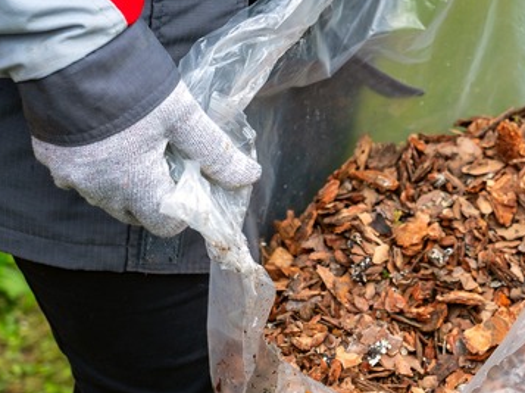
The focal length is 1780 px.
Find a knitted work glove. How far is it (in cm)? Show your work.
Position in the image: (144, 162)
Edges: (53, 177), (244, 153)
Span in pixels = √((244 − 53)² + (177 − 153)²) = 193 px
True span ≈ 15.0 cm
Distance = focal length × true span ÷ span in pixels = 1780 × 15.0 ÷ 193 = 138.3 cm
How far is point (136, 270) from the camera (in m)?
1.52
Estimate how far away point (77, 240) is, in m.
1.50
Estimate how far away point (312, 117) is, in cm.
170.0
